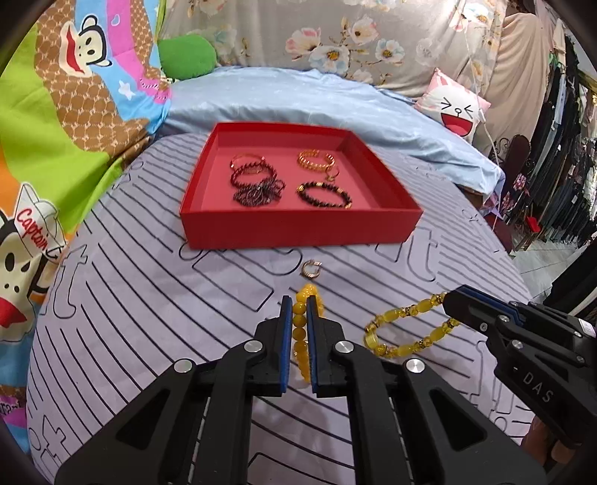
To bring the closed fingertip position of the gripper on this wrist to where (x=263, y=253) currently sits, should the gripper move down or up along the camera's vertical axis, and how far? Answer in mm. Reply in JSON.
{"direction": "up", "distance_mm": 25}

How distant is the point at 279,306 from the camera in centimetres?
18.3

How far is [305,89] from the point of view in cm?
68.4

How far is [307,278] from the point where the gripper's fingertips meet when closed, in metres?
0.08

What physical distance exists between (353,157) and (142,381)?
413 millimetres

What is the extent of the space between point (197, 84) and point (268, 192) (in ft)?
2.39

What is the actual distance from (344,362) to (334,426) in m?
0.10

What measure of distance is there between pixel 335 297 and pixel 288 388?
89 mm

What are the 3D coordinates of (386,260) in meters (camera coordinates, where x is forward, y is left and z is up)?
(0.234, -0.094, -0.020)

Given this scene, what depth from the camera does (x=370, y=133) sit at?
51.9cm

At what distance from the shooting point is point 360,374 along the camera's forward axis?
6.3cm

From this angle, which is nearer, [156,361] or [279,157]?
[156,361]

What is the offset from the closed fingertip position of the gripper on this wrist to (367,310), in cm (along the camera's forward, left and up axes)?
(6.1, -6.2, -2.6)

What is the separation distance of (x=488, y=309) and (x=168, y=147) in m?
0.49

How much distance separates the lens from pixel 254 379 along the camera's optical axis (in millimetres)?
66

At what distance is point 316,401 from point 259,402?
4.0 cm

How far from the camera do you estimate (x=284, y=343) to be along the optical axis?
0.275 ft

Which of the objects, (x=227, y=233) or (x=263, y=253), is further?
(x=263, y=253)

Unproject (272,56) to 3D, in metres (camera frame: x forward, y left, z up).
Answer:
(0.913, 0.140, 0.982)

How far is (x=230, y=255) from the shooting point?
0.21 meters

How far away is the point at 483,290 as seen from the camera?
0.726ft

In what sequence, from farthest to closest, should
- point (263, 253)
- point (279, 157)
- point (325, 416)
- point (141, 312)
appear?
1. point (279, 157)
2. point (263, 253)
3. point (141, 312)
4. point (325, 416)

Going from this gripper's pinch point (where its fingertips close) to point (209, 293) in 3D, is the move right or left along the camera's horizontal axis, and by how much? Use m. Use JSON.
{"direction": "left", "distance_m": 0.075}

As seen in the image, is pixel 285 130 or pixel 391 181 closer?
pixel 391 181

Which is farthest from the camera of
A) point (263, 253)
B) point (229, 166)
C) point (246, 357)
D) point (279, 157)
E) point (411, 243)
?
point (279, 157)

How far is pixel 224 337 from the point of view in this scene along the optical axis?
0.16 m

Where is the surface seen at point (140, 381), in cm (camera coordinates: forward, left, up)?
(11.7, 11.7, -10.3)
